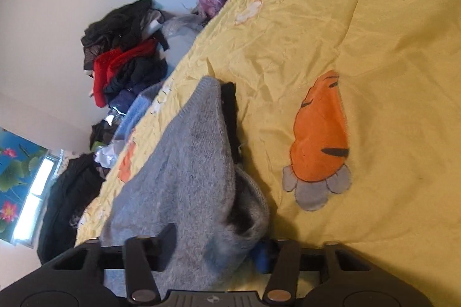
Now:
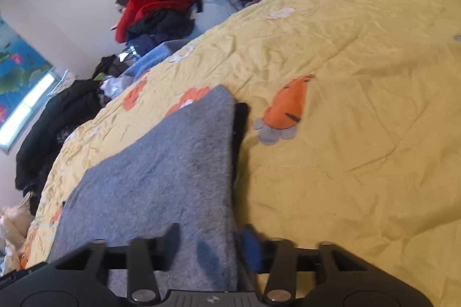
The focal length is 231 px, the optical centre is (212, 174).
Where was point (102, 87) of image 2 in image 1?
[97, 160]
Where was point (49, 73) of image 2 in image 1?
[46, 158]
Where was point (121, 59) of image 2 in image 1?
[110, 123]
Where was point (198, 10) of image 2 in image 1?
[164, 47]
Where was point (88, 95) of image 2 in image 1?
[86, 172]
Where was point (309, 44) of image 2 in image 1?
[303, 32]
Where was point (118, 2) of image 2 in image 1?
[85, 68]
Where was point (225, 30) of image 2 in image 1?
[195, 56]
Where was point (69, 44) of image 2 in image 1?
[56, 123]
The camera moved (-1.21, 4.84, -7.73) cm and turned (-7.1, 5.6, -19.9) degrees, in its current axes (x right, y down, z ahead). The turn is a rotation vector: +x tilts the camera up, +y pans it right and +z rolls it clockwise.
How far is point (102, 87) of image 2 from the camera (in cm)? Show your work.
Match in image 1: (97, 160)
Lens distortion: too large to triangulate
Estimated depth ≈ 90.1 cm
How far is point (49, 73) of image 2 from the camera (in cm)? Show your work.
Match in image 1: (46, 158)
Lens distortion: too large to triangulate
Estimated depth ≈ 204.4 cm
